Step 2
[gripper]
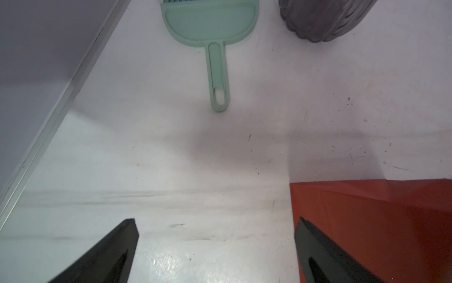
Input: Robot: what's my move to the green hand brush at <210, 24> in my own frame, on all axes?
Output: Left: 15 mm / up: 119 mm / forward: 175 mm.
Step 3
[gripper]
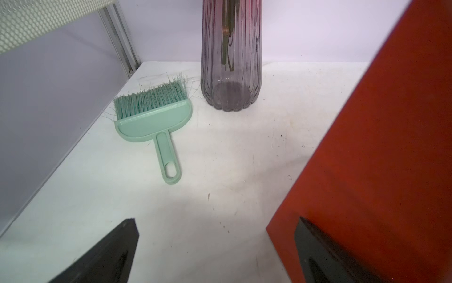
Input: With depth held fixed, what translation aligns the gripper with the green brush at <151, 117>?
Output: Left: 115 mm / up: 1 mm.
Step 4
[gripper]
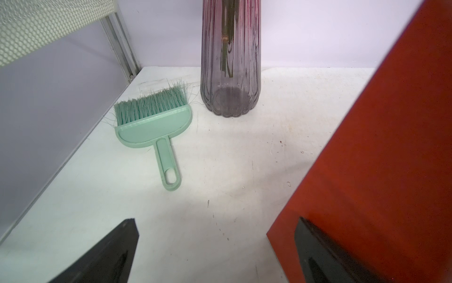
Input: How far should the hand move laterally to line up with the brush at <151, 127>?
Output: Left: 113 mm.
